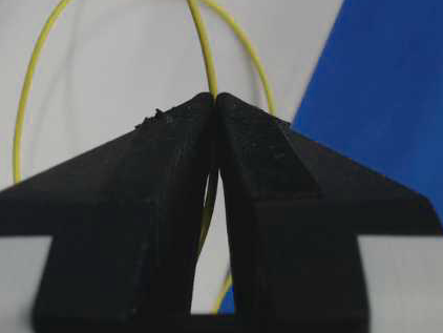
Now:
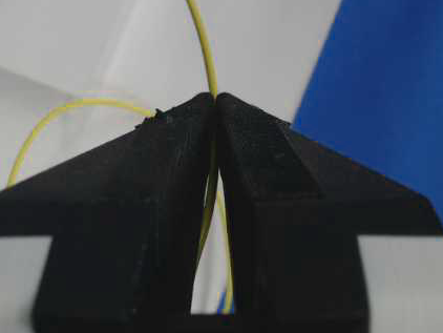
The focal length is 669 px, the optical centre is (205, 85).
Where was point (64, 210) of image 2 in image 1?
on the gripper
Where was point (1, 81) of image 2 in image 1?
out of view
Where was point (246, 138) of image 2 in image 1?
on the gripper
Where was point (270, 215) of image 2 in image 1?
on the gripper
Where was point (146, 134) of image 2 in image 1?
on the gripper
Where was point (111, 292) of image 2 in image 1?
on the gripper
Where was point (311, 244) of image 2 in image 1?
on the gripper
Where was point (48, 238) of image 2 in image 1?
on the gripper
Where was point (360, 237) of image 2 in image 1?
on the gripper
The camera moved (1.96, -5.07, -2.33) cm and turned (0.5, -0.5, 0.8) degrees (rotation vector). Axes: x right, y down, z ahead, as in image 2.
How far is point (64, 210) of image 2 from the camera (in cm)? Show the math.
Same point in image 1: it moves with the camera, so can't triangulate
Depth by eye ≈ 7.5 cm
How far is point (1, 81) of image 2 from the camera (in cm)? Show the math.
Same point in image 1: out of view, so can't triangulate
Depth by eye ≈ 26.5 cm
